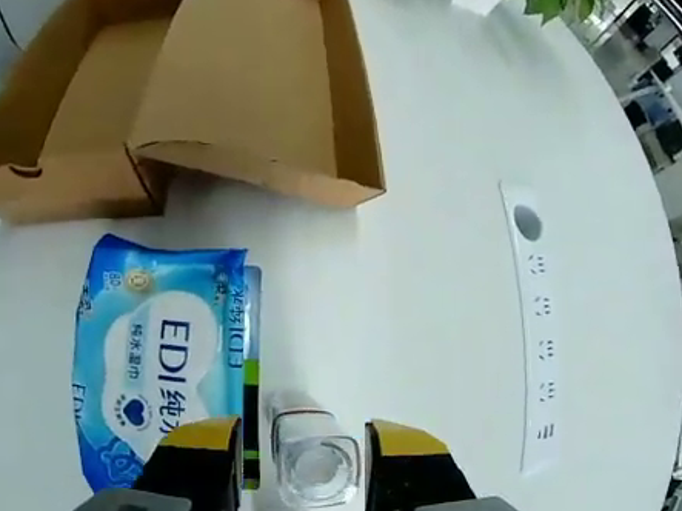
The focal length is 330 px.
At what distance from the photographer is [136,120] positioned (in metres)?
0.14

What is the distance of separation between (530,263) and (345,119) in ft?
0.73

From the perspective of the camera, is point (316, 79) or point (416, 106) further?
point (416, 106)

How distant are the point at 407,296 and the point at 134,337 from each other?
7.55 inches

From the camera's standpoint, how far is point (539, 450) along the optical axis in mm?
238

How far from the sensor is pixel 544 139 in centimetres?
36.1

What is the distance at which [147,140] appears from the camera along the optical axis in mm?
142

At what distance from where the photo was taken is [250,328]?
0.21m

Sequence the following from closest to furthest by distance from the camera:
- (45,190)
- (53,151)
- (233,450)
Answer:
(233,450) → (45,190) → (53,151)

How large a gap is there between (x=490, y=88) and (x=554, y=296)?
270 millimetres

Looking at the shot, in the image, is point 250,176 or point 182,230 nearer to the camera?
point 250,176

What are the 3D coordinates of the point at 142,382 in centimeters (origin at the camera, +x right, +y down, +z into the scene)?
(-11.2, 7.3, 15.1)

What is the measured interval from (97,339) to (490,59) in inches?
22.18

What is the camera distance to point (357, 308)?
23.3 centimetres

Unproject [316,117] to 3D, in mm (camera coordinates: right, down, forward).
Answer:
(-18, -113, 249)

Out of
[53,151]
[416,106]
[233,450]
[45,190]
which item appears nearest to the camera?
[233,450]

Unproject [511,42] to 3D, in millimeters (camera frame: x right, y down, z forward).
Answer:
(322, -387, 441)

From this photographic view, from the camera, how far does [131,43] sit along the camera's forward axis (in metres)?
0.25

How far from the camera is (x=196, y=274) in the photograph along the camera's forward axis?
0.18m

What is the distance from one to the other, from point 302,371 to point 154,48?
35.2 cm

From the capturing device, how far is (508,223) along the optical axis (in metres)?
0.29

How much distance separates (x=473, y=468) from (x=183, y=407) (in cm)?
23.4

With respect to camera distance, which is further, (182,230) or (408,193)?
(408,193)
